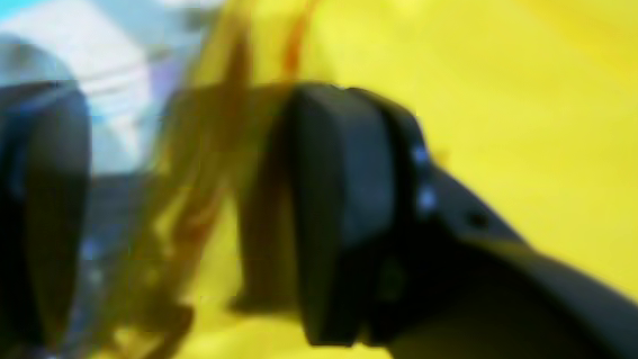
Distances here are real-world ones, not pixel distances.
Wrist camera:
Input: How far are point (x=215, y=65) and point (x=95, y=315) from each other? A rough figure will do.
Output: Approx. 6 centimeters.
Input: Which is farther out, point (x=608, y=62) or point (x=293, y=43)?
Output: Point (x=608, y=62).
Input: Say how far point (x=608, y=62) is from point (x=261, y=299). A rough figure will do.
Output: Approx. 9 centimeters.
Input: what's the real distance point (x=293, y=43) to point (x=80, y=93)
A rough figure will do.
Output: Approx. 4 centimeters.
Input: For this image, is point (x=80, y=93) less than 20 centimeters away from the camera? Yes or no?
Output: Yes.
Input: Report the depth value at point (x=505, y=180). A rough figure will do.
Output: Approx. 14 centimeters.
